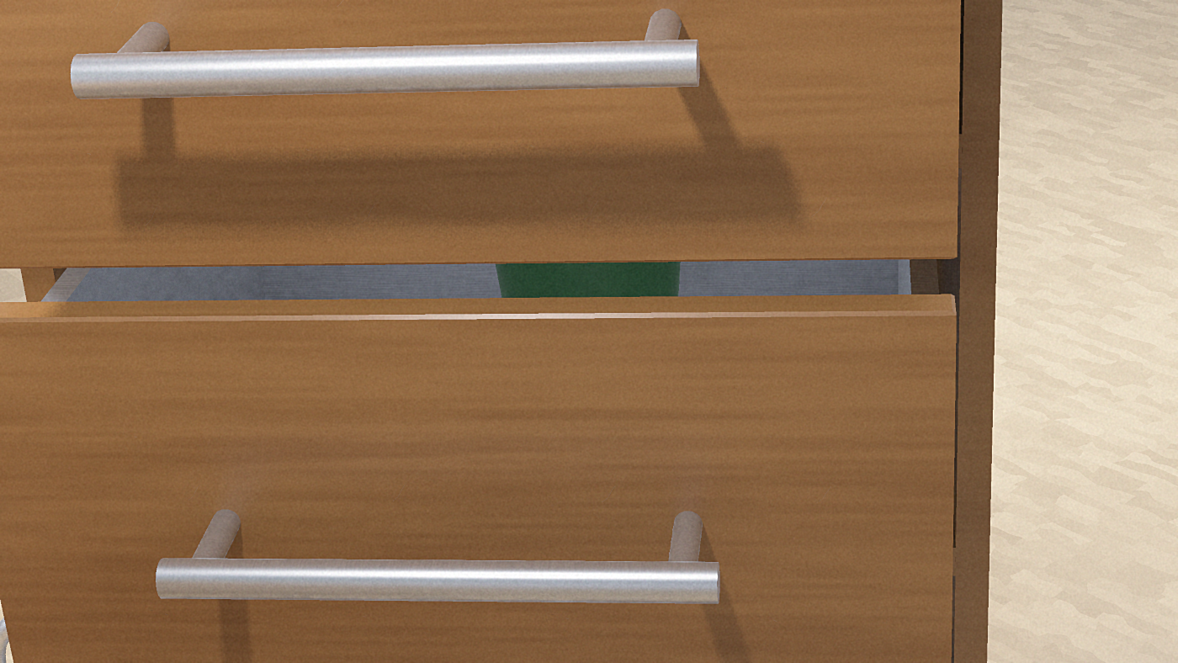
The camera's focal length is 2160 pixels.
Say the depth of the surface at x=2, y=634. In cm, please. 110.0
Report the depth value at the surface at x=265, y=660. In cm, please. 63.0
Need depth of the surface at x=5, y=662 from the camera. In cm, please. 111.1
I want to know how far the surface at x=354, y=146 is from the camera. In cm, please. 55.8
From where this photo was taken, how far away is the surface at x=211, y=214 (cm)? 57.1
